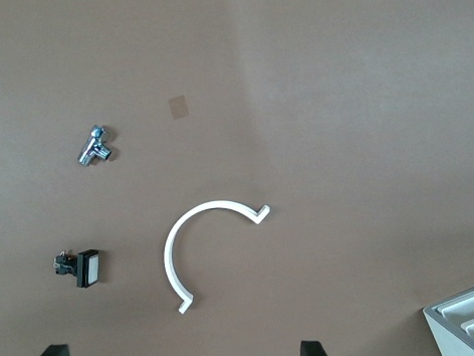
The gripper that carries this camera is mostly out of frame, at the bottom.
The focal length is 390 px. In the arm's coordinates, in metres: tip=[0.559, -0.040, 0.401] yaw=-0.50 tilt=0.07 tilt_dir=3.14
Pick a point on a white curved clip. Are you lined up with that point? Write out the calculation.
White curved clip: pixel (214, 204)
Where the gripper would land: (221, 212)
Gap right in the picture ≈ -0.010 m
Gap up in the picture ≈ 0.013 m
Picture right, in the arm's axes = (cos(yaw), sin(yaw)) = (cos(-0.50), sin(-0.50)) = (0.878, -0.479)
Picture up, in the arm's axes = (-sin(yaw), cos(yaw)) = (0.479, 0.878)
Move = gap right × picture right + gap up × picture up = -0.010 × (0.878, -0.479) + 0.013 × (0.479, 0.878) = (-0.003, 0.016) m
New position = tip + move = (0.559, -0.040) + (-0.003, 0.016) = (0.556, -0.024) m
Length of the move = √((-0.003)² + 0.016²) = 0.016 m
Lined up (within 0.02 m)? 0.016 < 0.02, so yes
